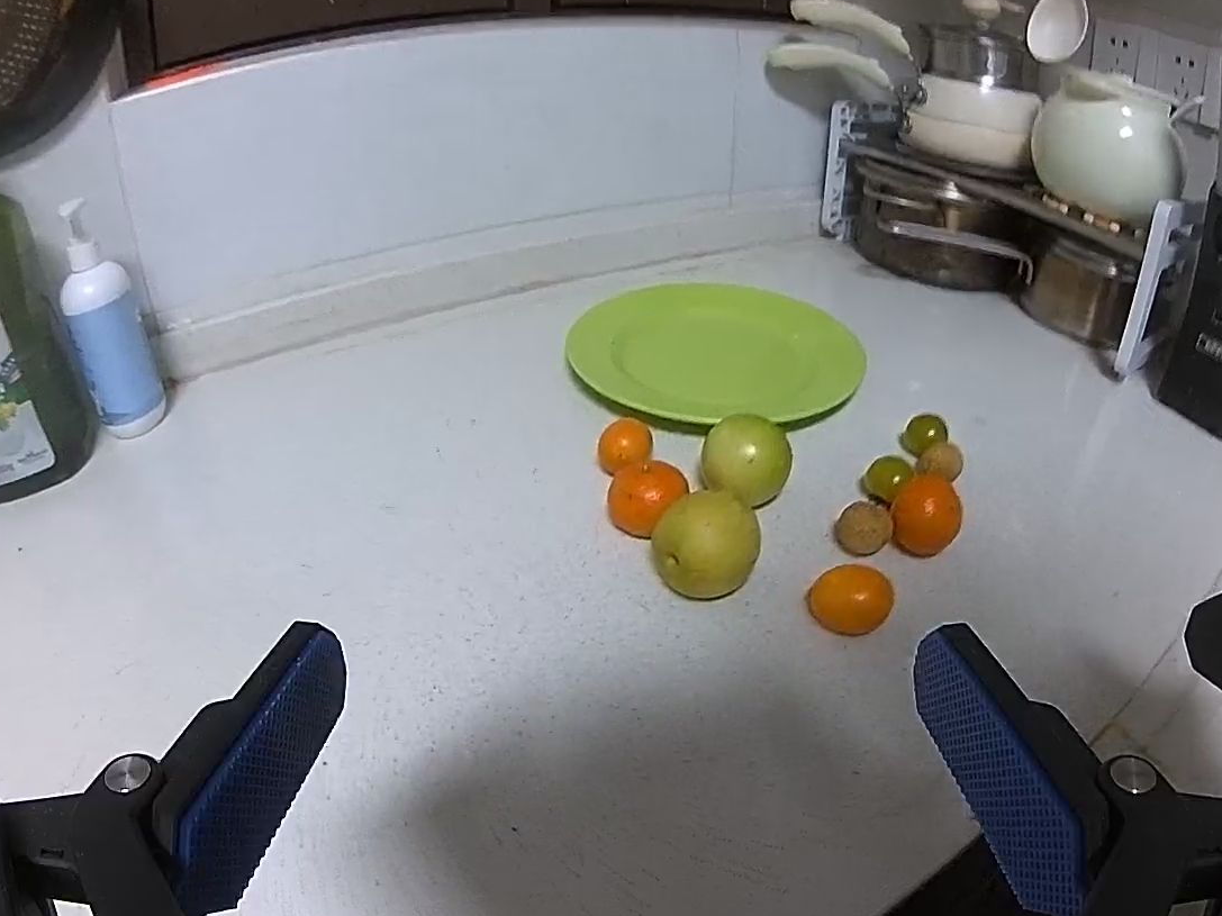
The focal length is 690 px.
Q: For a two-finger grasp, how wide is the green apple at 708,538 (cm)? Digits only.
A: 5.2
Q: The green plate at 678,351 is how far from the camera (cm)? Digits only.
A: 53.0
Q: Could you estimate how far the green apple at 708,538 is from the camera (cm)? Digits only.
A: 30.4
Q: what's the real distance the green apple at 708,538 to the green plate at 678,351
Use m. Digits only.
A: 0.251
